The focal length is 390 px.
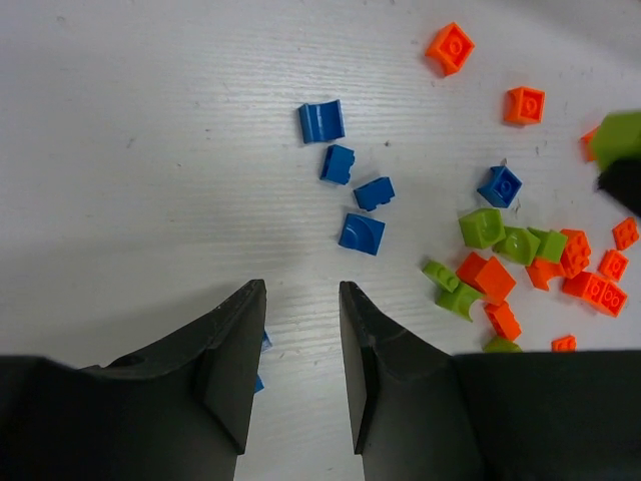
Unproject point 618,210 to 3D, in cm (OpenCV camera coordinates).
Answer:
(18.5, -2.2, 24.3)

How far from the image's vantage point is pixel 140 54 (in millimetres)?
145

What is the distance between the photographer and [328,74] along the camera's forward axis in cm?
17.0

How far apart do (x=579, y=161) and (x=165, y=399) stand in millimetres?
252

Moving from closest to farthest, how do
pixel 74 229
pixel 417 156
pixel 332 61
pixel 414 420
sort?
pixel 414 420 → pixel 74 229 → pixel 332 61 → pixel 417 156

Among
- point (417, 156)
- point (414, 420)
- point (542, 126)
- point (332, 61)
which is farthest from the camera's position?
point (542, 126)

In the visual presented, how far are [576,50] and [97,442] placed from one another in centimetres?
27.0

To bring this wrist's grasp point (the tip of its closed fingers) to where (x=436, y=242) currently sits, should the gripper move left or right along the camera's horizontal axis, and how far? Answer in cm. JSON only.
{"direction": "right", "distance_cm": 6.4}

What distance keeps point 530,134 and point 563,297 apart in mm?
101

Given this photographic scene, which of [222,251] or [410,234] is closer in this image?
[222,251]

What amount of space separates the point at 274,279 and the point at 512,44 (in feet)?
0.555

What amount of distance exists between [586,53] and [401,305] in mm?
175

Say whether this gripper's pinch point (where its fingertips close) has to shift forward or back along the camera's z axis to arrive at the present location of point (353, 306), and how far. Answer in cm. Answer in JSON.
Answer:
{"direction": "back", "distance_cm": 3.6}

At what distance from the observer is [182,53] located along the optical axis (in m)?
0.150

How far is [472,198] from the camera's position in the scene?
20.4 cm

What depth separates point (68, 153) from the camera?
0.466 ft

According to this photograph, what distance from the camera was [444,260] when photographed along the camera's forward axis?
0.204 metres

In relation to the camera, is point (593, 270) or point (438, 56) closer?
point (438, 56)

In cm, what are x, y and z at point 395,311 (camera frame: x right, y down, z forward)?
(3.7, 3.3, 19.8)

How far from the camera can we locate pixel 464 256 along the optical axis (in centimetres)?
20.8

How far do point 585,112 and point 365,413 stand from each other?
0.750 feet

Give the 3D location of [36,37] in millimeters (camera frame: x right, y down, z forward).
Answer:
(-99, -72, 134)

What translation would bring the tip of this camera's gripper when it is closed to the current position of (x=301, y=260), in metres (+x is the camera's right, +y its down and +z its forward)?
(-0.004, -0.010, 0.029)

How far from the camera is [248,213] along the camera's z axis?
0.548 feet

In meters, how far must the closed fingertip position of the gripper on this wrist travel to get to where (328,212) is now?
0.044

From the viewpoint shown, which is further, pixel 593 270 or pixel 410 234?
pixel 593 270

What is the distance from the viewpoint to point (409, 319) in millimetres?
202
